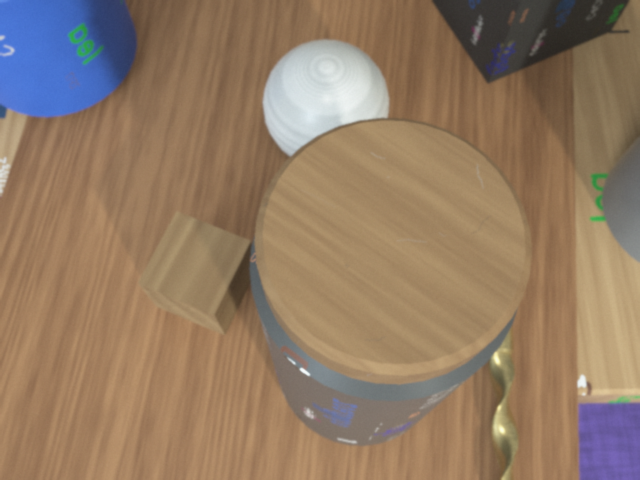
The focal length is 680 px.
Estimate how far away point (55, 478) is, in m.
0.28
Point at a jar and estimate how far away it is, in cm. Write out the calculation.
Location: (385, 273)
Endpoints: (259, 314), (529, 233)
Span in the image = sqrt((529 - 259)^2 + (314 - 233)^2) = 282 px
Real span ≈ 6.7 cm
Distance from the camera = focal length * real span / span in the image = 680 * 6.7 / 282 = 16.2 cm
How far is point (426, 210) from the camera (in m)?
0.16
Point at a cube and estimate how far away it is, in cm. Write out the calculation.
Location: (199, 273)
Endpoints: (154, 253), (245, 291)
Span in the image = sqrt((245 - 154)^2 + (291 - 253)^2) = 99 px
Real span ≈ 4.3 cm
Distance from the camera = focal length * real span / span in the image = 680 * 4.3 / 99 = 29.5 cm
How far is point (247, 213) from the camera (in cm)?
31.8
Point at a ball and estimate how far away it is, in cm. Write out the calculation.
Location: (321, 92)
Endpoints: (265, 113), (377, 67)
Span in the image = sqrt((377 - 265)^2 + (113 - 67)^2) = 121 px
Real span ≈ 5.2 cm
Distance from the camera = focal length * real span / span in the image = 680 * 5.2 / 121 = 29.2 cm
